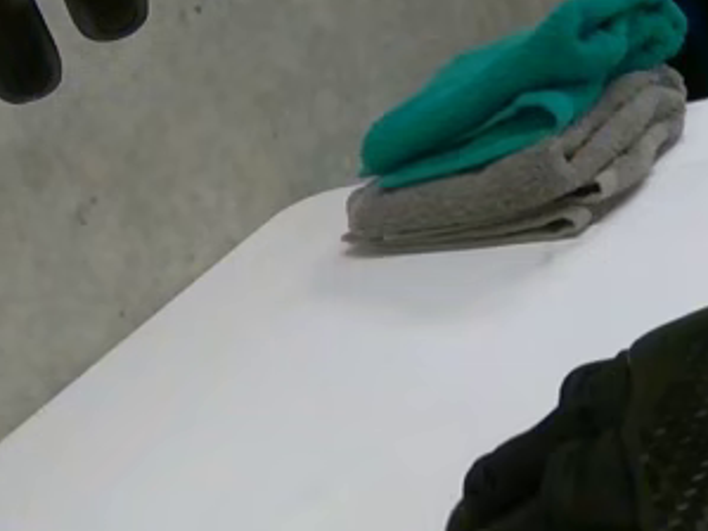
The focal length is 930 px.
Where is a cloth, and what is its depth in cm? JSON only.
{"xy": [602, 157], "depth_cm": 56.9}
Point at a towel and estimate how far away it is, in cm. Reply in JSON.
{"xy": [517, 88], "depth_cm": 56.8}
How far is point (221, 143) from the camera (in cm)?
89.6
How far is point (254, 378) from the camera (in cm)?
58.3
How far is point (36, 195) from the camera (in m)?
0.732
